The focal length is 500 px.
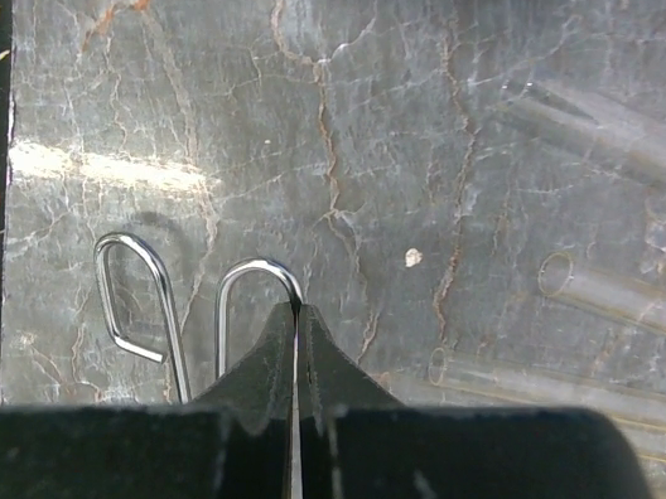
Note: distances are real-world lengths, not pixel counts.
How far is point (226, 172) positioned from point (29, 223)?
74mm

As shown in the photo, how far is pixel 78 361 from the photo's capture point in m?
0.19

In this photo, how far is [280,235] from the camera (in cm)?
18.3

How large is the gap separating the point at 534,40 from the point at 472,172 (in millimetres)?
48

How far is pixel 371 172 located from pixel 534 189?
0.06 m

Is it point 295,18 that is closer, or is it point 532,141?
point 295,18

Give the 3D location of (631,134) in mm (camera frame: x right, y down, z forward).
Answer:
(109, -42, 186)

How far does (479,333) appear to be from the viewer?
0.20 metres

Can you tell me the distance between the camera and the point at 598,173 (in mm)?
189

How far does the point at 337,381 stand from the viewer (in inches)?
3.50

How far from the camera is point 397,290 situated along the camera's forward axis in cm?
19.4

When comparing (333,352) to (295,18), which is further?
(295,18)

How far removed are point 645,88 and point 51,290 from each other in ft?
0.75

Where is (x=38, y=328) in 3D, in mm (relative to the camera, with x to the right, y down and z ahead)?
(-114, 30, 183)

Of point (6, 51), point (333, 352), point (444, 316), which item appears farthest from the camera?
point (444, 316)

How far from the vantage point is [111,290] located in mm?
182

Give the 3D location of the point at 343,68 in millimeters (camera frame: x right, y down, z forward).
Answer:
(3, -61, 168)

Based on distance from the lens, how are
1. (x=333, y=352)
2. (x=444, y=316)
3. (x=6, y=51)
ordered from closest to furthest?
(x=333, y=352)
(x=6, y=51)
(x=444, y=316)

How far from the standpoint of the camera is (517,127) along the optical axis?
0.593 feet

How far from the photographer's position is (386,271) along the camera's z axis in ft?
0.63

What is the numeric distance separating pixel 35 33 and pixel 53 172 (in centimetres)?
4.5

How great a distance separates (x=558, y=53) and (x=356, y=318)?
4.70 inches

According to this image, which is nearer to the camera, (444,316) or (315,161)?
(315,161)
